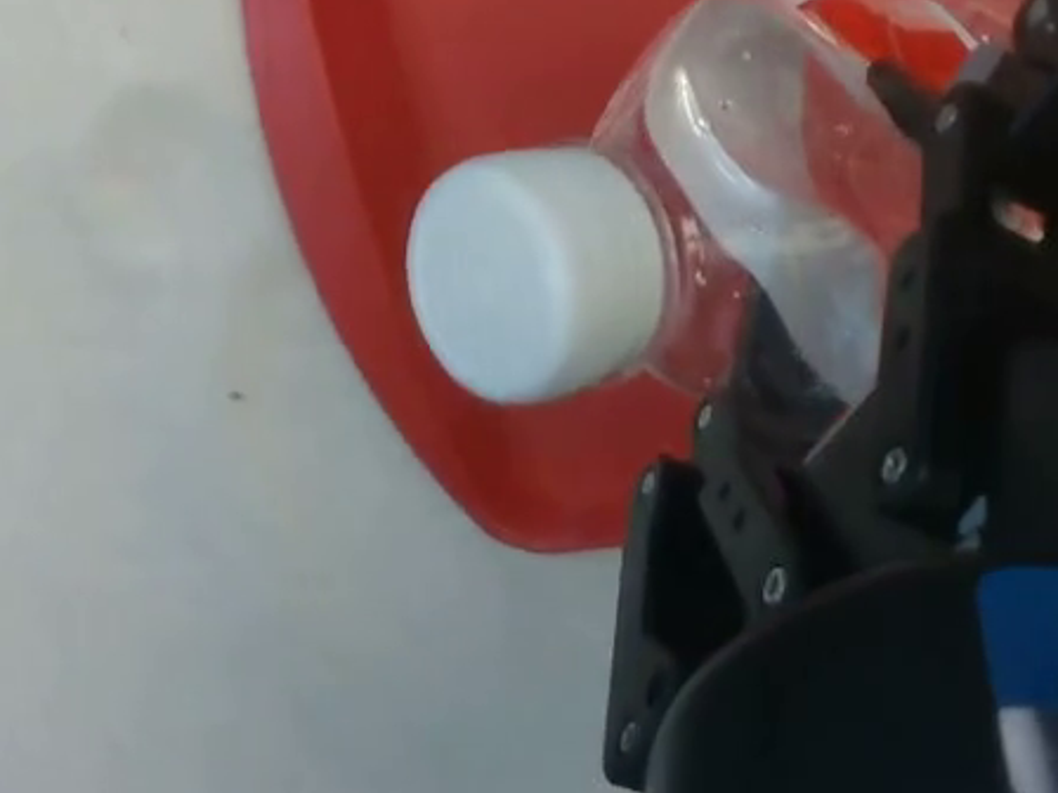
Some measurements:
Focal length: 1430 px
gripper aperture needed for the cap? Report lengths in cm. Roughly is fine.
About 4 centimeters.
